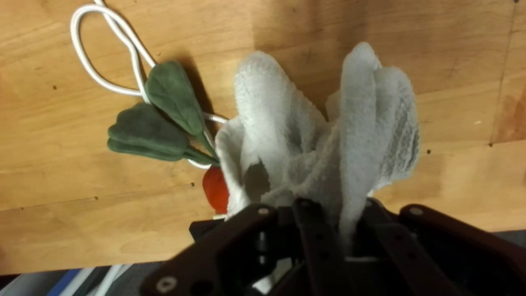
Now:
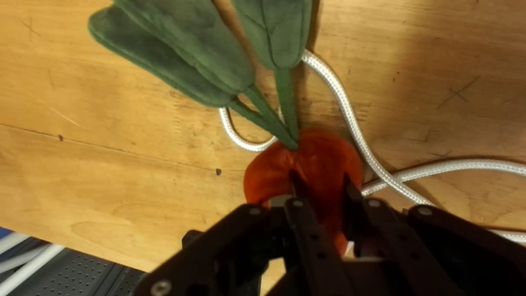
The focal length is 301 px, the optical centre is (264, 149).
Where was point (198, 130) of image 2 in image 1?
[172, 166]
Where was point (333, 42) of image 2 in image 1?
[220, 105]
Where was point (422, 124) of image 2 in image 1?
hidden
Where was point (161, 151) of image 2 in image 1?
[157, 184]
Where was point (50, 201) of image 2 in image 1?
[101, 238]
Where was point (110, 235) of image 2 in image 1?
[146, 245]
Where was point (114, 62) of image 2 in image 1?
hidden
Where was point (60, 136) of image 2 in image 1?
[95, 197]
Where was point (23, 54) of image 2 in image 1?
[59, 160]
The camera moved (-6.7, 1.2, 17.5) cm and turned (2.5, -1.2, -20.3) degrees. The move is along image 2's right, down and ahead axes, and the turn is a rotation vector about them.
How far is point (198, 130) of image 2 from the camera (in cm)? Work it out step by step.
Match in image 1: (172, 166)
Lens distortion: small
Without the rotation = (172, 166) rotated by (-2.5, 1.2, 20.3) degrees = (176, 147)
Shift in x = 176 - 198 = -22 px
Pixels from centre = 176 - 264 = -88 px
Depth = (focal length · move right - pixels from centre · move ahead) / shift = (301 · (-6.7) - (-88) · 17.5) / (-22) = (-2016.7 - (-1540)) / (-22) = -476.7 / (-22) = 21.7 cm
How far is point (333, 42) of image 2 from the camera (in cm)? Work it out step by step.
Match in image 1: (220, 105)
Lens distortion: small
Without the rotation = (220, 105) rotated by (-2.5, 1.2, 20.3) degrees = (242, 107)
Shift in x = 242 - 333 = -91 px
Pixels from centre = 242 - 264 = -22 px
Depth = (focal length · move right - pixels from centre · move ahead) / shift = (301 · (-6.7) - (-22) · 17.5) / (-91) = (-2016.7 - (-385)) / (-91) = -1631.7 / (-91) = 17.9 cm
